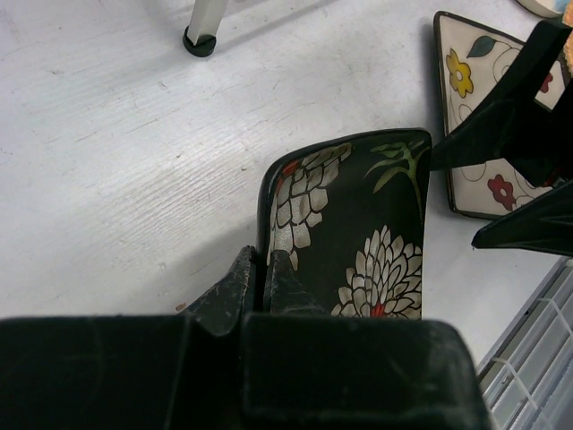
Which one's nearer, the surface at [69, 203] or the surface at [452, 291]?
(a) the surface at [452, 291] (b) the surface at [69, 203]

b

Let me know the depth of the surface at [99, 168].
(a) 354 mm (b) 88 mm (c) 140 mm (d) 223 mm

d

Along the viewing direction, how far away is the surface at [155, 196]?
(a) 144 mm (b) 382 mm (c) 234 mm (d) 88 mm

c

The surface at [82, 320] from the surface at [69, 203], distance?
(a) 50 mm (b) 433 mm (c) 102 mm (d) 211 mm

d

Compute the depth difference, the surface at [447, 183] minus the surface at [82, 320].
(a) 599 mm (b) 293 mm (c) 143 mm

b

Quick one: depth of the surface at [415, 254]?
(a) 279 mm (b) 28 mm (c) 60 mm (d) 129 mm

a

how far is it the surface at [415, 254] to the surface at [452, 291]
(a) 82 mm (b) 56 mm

a

